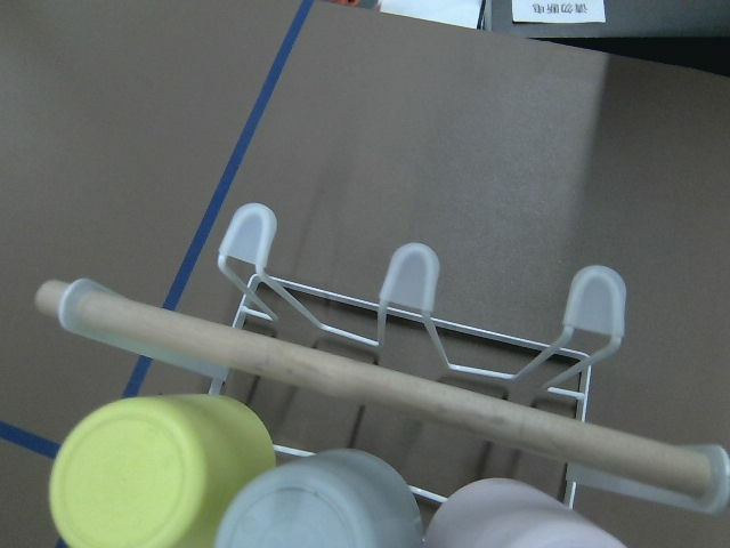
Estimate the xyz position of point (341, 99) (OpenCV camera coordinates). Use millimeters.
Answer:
(-20, -137, 418)

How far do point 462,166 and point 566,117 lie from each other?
8.7cm

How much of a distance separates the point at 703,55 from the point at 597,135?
174 millimetres

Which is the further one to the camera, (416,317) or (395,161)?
(395,161)

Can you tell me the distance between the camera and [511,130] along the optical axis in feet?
1.30

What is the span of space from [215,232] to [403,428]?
0.20 m

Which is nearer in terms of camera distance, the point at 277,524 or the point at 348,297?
the point at 277,524

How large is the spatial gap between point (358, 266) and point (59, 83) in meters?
0.31

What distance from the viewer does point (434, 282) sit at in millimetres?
200

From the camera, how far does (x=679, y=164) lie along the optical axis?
37.5 centimetres

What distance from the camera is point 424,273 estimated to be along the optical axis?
20.0 cm

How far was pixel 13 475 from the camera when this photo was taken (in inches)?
13.73

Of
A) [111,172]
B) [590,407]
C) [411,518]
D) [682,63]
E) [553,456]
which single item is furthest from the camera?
[682,63]

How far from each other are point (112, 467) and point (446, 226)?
26.1 cm

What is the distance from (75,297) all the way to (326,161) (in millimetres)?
243

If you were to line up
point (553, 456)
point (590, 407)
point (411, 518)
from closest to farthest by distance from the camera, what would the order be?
point (553, 456) < point (411, 518) < point (590, 407)

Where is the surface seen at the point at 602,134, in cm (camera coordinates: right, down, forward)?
(17.4, -10.2, 38.8)

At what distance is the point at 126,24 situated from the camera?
0.46m

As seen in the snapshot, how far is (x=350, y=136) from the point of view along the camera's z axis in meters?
0.41

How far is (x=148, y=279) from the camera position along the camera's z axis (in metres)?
0.38

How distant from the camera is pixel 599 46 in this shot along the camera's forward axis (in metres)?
0.46

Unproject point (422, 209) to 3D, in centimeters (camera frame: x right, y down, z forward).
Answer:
(4.1, -4.5, 38.2)

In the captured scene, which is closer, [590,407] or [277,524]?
[277,524]
